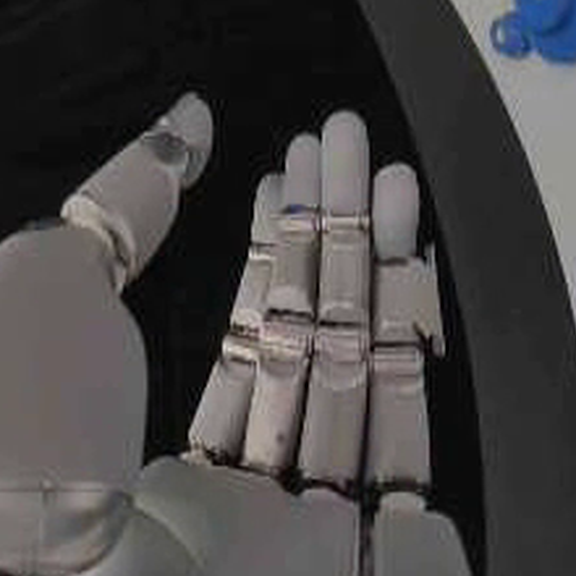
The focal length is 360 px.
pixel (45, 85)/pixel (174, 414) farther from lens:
Pixel (45, 85).
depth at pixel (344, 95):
0.672 metres.
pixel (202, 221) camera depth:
0.623 metres.
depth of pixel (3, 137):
0.682 metres.
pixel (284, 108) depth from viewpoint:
0.670 metres.
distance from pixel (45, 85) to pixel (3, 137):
0.163 metres.
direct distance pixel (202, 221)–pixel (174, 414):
0.277 metres.
